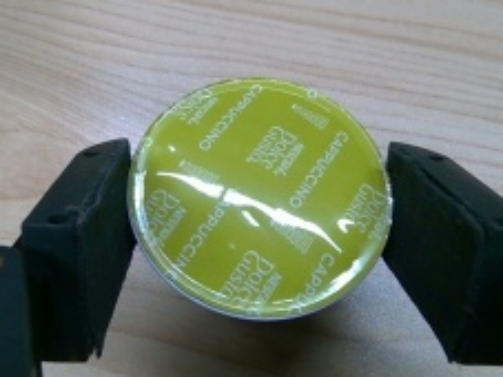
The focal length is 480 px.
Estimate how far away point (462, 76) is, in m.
0.154
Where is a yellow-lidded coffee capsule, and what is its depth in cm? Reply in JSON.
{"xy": [260, 200], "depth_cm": 8.4}
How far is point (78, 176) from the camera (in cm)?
8.3
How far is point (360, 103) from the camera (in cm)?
15.1
